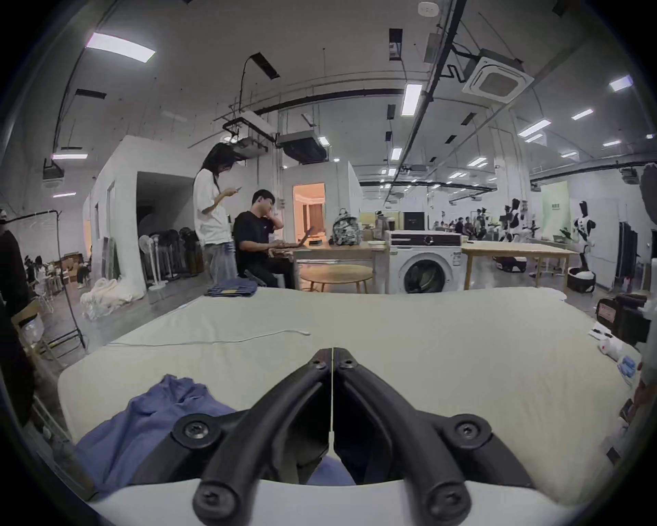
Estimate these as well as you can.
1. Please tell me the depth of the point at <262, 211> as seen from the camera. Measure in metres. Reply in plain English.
Looks like 1.72 meters.
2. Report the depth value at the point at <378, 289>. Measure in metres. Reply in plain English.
1.76 meters or so.
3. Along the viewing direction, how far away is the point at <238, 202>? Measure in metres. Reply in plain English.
5.42 meters or so.
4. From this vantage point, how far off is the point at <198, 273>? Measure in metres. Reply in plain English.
The depth is 4.08 meters.
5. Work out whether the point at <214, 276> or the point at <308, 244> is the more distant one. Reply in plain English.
The point at <308, 244>, by depth.
